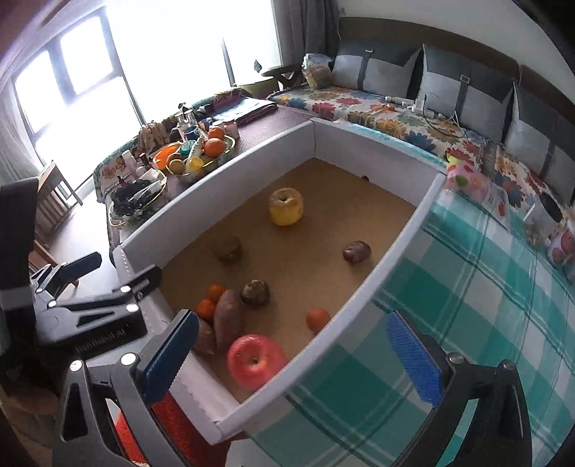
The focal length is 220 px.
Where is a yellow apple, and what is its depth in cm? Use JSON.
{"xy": [286, 207], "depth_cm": 34.0}
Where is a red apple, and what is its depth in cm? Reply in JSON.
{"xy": [255, 361], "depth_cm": 21.8}
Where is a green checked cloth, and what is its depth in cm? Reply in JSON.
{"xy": [467, 323], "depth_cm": 24.1}
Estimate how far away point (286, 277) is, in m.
0.323
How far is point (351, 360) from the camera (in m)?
0.247
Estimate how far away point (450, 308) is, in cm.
26.2
